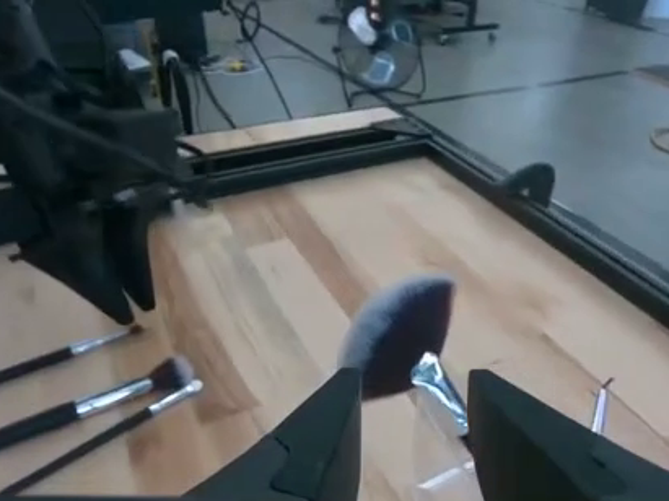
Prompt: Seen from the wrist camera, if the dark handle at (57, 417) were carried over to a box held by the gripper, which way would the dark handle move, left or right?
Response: right

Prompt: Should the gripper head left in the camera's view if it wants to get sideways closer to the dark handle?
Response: yes

